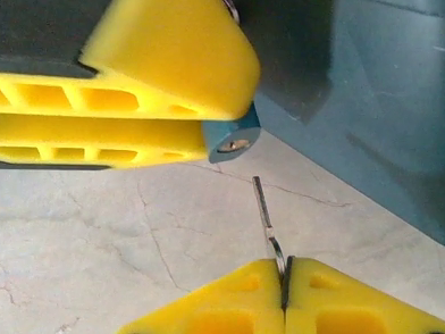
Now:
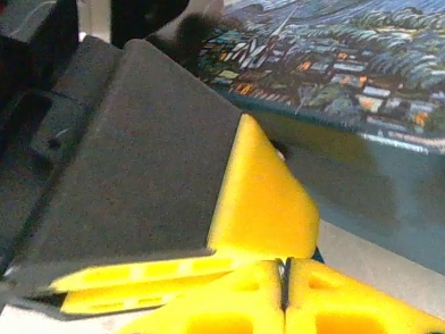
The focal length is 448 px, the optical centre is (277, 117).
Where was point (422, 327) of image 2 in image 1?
on the gripper
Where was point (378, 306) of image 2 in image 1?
on the gripper
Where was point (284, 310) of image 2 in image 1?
on the gripper
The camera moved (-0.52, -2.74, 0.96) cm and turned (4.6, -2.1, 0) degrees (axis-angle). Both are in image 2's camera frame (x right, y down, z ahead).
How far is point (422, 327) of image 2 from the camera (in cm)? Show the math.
In image 1: it moves with the camera, so can't triangulate
Depth by eye ≈ 6.5 cm
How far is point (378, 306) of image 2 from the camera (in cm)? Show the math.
In image 1: it moves with the camera, so can't triangulate
Depth by eye ≈ 7.1 cm
